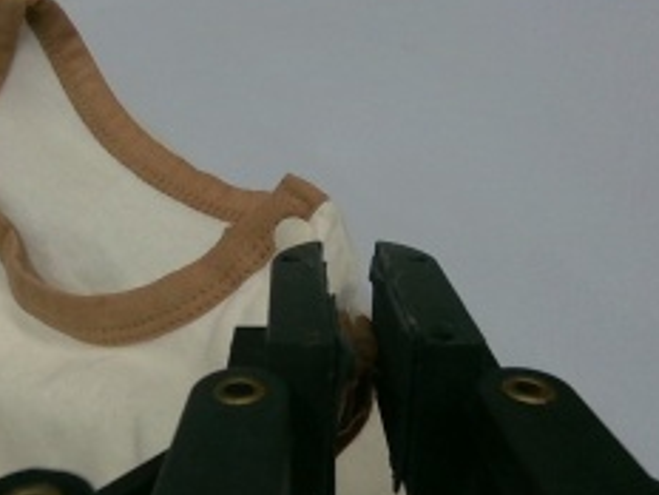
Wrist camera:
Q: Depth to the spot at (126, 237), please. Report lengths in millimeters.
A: It's about 153 millimeters away.
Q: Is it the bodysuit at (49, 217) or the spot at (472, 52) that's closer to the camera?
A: Pretty sure it's the bodysuit at (49, 217).
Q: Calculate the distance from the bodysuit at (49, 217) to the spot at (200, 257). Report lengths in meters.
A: It comes to 0.047 meters.
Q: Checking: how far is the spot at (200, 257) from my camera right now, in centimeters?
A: Roughly 14.2 centimeters from the viewpoint.
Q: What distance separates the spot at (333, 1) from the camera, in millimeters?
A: It's roughly 314 millimeters from the lens.
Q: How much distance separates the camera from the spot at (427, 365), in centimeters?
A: Depth: 7.6 centimeters.
